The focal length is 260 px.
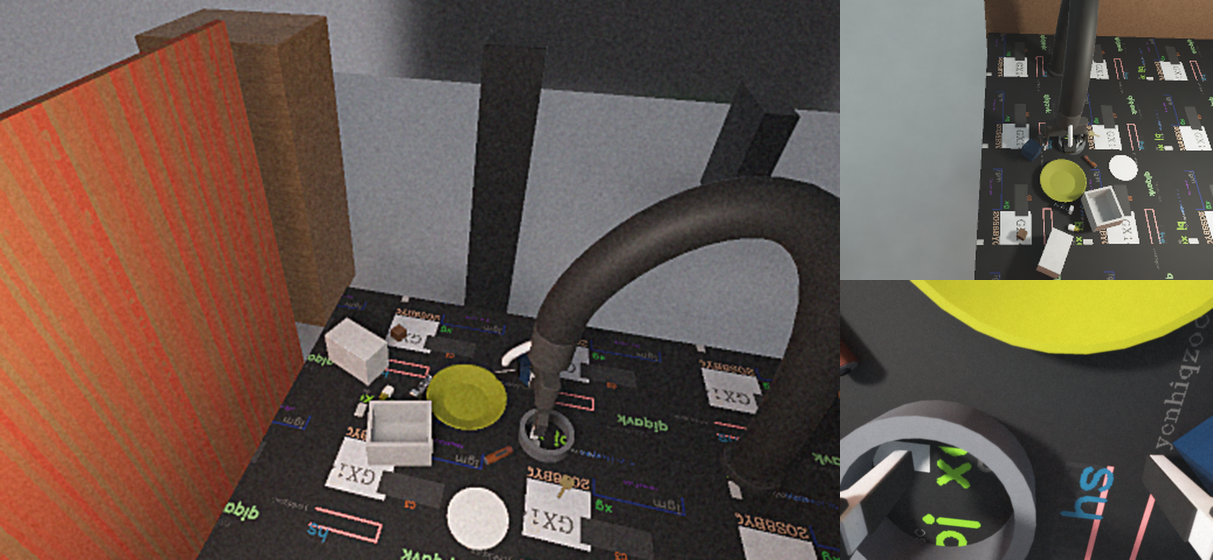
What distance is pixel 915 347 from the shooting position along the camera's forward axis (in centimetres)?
11.2

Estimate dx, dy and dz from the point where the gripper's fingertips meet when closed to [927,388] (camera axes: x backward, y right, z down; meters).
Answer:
(-0.005, -0.046, -0.034)

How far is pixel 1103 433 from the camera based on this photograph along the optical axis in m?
0.123

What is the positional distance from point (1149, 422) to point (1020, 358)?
0.066m

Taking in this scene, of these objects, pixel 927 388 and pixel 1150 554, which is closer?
pixel 927 388

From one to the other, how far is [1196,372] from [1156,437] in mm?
33

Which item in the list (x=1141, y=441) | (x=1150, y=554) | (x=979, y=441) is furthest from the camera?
(x=1150, y=554)

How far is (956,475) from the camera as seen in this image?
13.2 cm

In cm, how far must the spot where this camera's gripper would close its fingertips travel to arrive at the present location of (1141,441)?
5.6

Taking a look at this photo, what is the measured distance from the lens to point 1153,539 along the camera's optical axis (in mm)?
142

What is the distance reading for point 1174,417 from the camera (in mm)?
120

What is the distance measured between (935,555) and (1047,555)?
0.203ft

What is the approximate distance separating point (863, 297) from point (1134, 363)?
11.7 centimetres

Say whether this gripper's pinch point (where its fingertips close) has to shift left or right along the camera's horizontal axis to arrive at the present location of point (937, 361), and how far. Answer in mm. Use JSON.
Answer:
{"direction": "left", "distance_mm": 40}

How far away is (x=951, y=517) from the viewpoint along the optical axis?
0.460ft

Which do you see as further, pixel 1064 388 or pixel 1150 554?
pixel 1150 554

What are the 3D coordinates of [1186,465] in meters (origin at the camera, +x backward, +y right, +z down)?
(-0.128, 0.079, 0.022)

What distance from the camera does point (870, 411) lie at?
0.122 m

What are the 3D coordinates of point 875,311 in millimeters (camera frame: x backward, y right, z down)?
(-108, -63, -45)

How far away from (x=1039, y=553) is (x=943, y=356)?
11.7 cm

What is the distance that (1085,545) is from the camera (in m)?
0.144

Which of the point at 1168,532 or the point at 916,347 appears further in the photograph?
the point at 1168,532

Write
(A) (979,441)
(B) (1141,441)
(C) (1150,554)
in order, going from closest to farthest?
(A) (979,441) → (B) (1141,441) → (C) (1150,554)

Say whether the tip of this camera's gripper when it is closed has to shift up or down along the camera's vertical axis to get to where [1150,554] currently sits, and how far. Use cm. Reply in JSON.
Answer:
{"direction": "down", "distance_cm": 5.5}

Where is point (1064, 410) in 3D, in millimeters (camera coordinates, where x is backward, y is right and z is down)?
(-120, 18, -4)

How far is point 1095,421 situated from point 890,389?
0.095 metres

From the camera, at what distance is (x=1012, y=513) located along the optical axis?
0.455 ft
